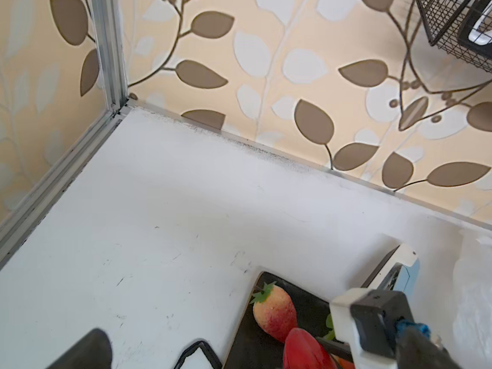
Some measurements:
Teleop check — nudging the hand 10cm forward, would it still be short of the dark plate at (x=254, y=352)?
Yes.
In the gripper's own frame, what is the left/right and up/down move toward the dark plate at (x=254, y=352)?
0.1cm to the right / 26.9cm down.
